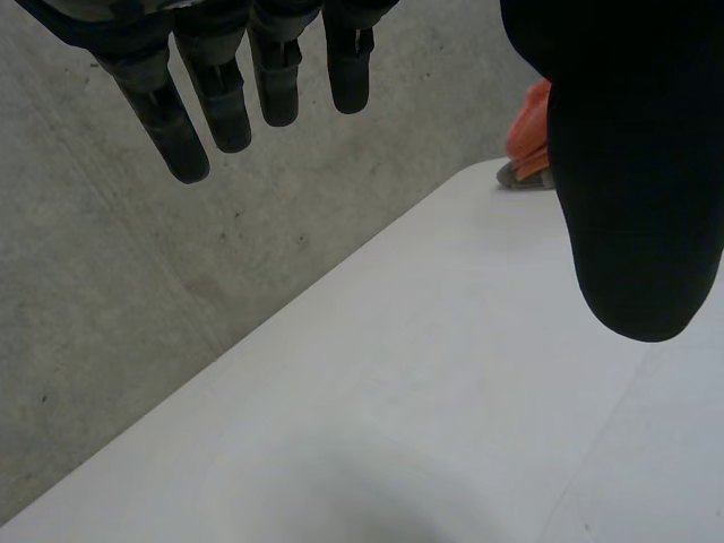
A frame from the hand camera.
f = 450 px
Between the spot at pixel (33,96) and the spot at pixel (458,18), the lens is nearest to the spot at pixel (33,96).
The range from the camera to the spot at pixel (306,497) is 0.34m.
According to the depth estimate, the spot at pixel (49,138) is 0.55m from the camera.
